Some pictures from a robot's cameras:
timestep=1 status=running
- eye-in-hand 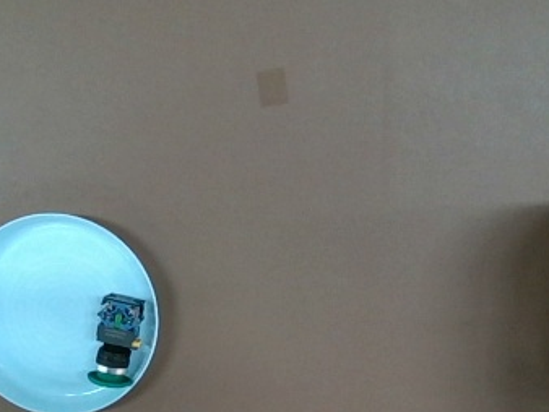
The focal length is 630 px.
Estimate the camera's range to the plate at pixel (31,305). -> Depth: 55.7 cm.
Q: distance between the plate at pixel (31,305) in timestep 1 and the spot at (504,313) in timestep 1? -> It's about 42.1 cm.
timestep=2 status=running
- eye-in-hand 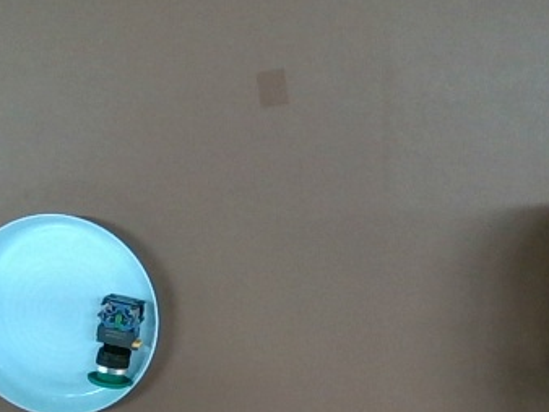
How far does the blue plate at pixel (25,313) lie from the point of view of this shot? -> 55.7 cm, roughly.
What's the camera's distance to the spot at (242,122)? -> I'd say 55.0 cm.
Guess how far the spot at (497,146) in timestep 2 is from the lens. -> Somewhere near 54.5 cm.
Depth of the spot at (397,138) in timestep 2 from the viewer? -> The spot at (397,138) in timestep 2 sits about 54.7 cm away.
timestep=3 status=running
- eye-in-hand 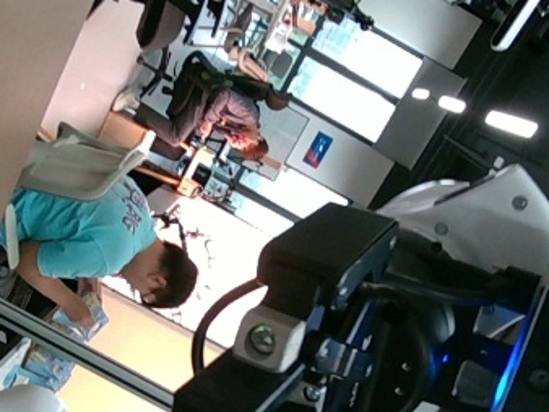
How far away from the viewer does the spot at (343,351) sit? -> Estimated at 30.2 cm.
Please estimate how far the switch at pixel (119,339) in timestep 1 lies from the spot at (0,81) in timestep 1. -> Just about 24.9 cm.
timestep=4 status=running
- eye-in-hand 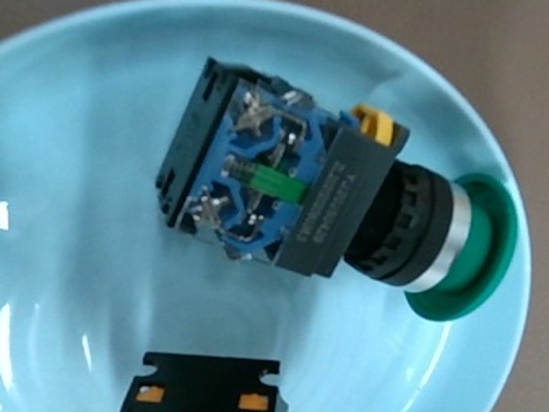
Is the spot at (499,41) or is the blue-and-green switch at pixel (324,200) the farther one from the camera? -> The spot at (499,41), it's more distant.
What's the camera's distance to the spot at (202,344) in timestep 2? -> 55.7 cm.
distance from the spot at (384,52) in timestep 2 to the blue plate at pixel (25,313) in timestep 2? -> They're about 39.0 cm apart.
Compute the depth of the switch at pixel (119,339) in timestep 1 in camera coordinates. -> Roughly 52.5 cm from the viewpoint.
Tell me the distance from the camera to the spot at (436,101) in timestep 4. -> Somewhere near 14.6 cm.
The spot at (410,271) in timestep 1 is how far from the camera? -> The depth is 55.0 cm.
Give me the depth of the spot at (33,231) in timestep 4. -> Estimated at 14.7 cm.
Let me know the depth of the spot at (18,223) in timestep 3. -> 222.9 cm or so.
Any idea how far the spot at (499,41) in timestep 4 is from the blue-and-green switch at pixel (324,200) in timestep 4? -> Around 7.0 cm, point to point.
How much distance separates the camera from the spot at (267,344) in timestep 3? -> It's roughly 28.9 cm from the lens.
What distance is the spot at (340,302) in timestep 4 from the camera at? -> It's 18.0 cm away.
